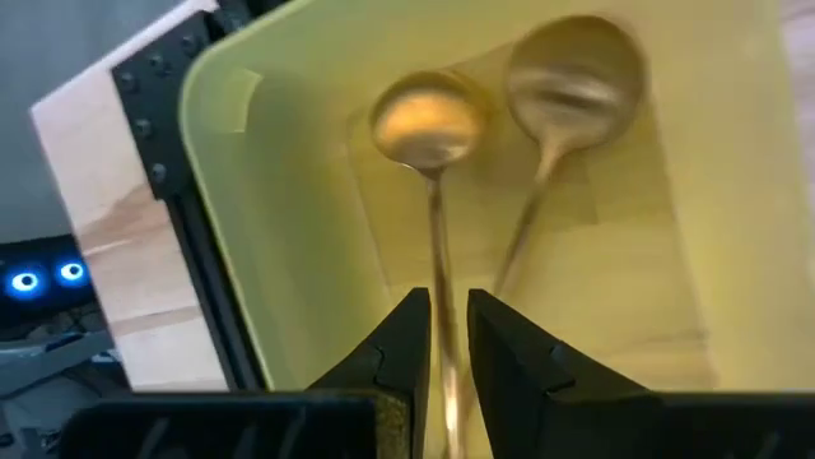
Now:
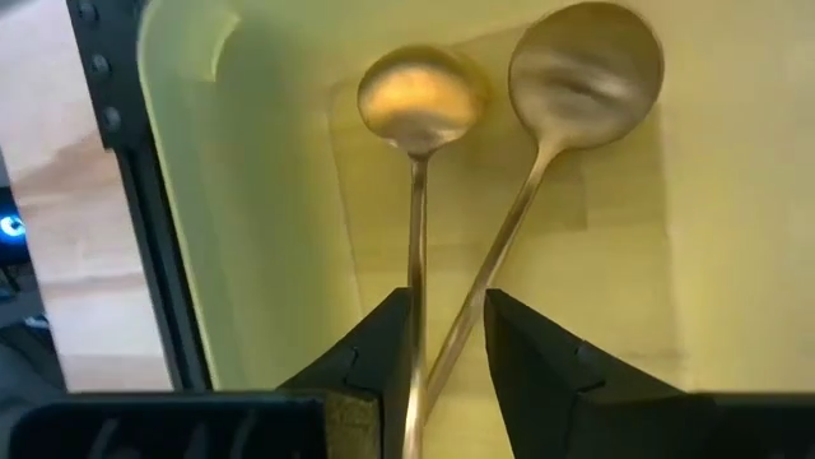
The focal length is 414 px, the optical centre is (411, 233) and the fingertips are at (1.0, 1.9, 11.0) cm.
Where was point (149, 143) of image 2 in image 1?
[194, 190]
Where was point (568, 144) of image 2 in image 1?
[569, 147]
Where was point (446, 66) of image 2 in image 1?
[448, 89]
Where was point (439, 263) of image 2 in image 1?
[463, 270]
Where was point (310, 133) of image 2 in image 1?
[331, 162]
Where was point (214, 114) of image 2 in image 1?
[250, 162]
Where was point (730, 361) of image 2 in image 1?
[748, 340]
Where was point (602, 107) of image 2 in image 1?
[595, 111]
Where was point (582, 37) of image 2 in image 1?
[567, 49]
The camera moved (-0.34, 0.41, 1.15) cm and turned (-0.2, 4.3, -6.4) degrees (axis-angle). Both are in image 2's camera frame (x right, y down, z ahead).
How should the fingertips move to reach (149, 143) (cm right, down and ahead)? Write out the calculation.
Match in image 1: (194, 190)
Lens distortion: small
Without the rotation = (194, 190) rotated by (0.2, -4.3, 6.4) degrees = (159, 160)
Disparity in y = 160 - 143 = 17 px
Pixels from centre = 160 - 233 = -73 px
Depth = (focal length * move down - pixels from centre * move ahead) / disparity = (414 * 0.41 - (-73) * 1.15) / 17 = (169.74 - (-83.95)) / 17 = 253.69 / 17 = 14.9 cm
Right of the camera = (x - centre x) * depth / focal length = (149 - 411) * 14.9 / 414 = -9.4 cm
Down from the camera = (y - centre y) * depth / focal length = (143 - 233) * 14.9 / 414 = -3.2 cm
Offset = (right, down, depth) - fingertips = (-9.4, -3.2, 14.9) - (1.0, 1.9, 11.0) = (-10.4, -5.1, 3.9) cm
If I closed now, would that point be between the fingertips? no
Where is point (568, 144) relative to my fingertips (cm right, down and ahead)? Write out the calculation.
Match in image 1: (569, 147)
Lens distortion: small
Without the rotation = (569, 147) rotated by (0.2, -4.3, 6.4) degrees = (543, 164)
Disparity in x = 543 - 568 = -25 px
Pixels from centre = 543 - 411 = 132 px
Depth = (focal length * move right - pixels from centre * move ahead) / disparity = (414 * (-0.34) - 132 * 1.15) / (-25) = (-140.76 - 151.8) / (-25) = -292.56 / (-25) = 11.7 cm
Right of the camera = (x - centre x) * depth / focal length = (568 - 411) * 11.7 / 414 = 4.4 cm
Down from the camera = (y - centre y) * depth / focal length = (144 - 233) * 11.7 / 414 = -2.5 cm
Offset = (right, down, depth) - fingertips = (4.4, -2.5, 11.7) - (1.0, 1.9, 11.0) = (3.4, -4.4, 0.7) cm
If I closed now, would that point be between the fingertips? no
